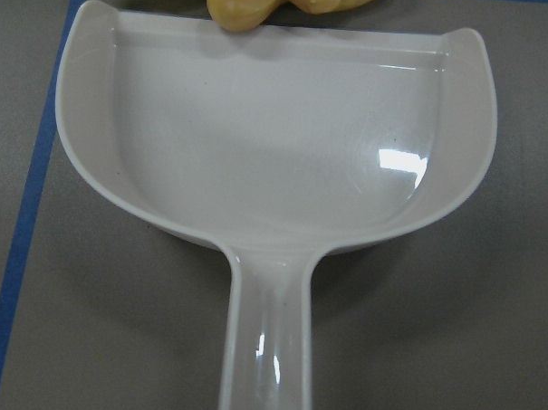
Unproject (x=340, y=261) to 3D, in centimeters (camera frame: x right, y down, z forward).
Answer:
(3.6, 3.1, 22.9)

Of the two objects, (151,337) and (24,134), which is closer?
(151,337)

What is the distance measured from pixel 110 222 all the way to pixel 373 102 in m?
0.169

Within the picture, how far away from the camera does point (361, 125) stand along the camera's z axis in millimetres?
254

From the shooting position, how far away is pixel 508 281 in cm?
22.9

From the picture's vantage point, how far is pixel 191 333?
0.214m

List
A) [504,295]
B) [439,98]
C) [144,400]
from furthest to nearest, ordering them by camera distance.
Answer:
[439,98], [504,295], [144,400]

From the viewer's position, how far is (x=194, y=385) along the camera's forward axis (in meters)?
0.206

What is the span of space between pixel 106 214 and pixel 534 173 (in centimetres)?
24.9

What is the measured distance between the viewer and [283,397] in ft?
0.497

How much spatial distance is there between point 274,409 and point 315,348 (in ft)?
0.214

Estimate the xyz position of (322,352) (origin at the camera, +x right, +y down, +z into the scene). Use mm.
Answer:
(24, 75, 213)

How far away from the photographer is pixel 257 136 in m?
0.250

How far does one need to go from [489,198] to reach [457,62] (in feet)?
0.282

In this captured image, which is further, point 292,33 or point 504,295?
point 292,33

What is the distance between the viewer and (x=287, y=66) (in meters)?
0.266

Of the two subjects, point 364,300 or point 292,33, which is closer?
point 364,300

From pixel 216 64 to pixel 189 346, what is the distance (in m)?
0.168

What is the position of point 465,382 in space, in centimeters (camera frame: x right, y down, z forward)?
(9.7, 9.0, 21.1)

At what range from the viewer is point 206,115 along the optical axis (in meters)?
0.253

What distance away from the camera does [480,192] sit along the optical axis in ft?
0.805

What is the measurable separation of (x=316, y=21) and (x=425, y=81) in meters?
0.081

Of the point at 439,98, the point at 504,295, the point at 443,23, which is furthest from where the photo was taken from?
the point at 443,23
